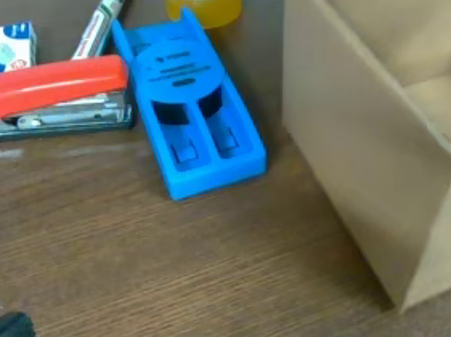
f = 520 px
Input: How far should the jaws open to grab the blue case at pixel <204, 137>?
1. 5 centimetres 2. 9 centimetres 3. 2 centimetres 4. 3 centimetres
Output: 1
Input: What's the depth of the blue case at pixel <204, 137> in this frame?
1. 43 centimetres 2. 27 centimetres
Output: 2
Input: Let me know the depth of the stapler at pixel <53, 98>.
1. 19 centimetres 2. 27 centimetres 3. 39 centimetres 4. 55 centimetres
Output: 2
